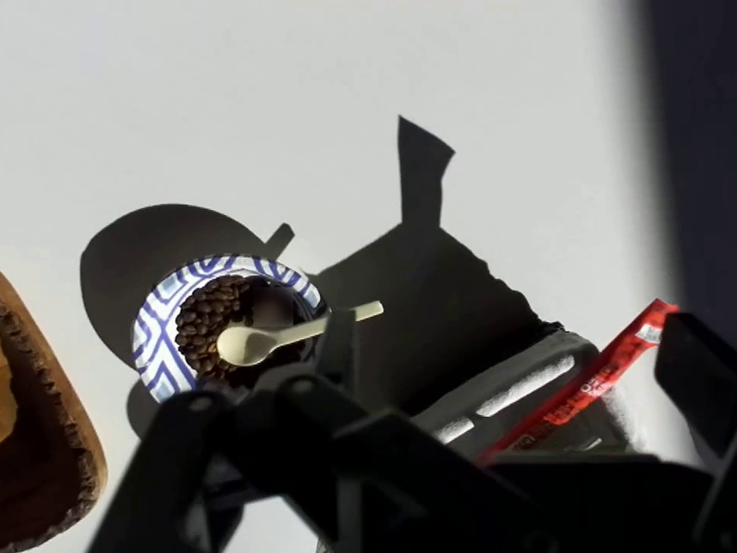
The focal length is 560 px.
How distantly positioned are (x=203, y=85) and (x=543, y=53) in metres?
0.24

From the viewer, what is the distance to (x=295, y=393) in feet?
0.37

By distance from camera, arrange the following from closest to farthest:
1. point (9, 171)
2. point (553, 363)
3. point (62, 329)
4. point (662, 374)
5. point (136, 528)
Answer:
1. point (136, 528)
2. point (662, 374)
3. point (553, 363)
4. point (9, 171)
5. point (62, 329)

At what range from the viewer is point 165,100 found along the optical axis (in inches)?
15.80

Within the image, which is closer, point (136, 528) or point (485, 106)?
point (136, 528)

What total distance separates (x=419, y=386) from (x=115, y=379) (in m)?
0.25

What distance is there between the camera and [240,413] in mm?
115

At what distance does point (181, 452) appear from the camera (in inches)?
3.79

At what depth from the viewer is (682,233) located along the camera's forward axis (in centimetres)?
45.3

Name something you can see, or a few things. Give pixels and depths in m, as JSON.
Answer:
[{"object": "spoon", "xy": [250, 345], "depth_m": 0.454}, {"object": "small patterned bowl", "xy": [162, 345], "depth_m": 0.437}]

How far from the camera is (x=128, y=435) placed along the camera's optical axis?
0.48 meters

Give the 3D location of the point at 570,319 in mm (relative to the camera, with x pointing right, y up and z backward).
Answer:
(173, -37, -474)

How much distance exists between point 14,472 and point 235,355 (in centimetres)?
19.4

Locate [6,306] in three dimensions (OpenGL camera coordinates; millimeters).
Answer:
(-238, -20, -386)

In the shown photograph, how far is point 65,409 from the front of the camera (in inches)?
16.19

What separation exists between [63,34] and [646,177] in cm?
43.3

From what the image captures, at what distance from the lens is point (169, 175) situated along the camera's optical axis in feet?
1.37

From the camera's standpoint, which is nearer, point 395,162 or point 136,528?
point 136,528
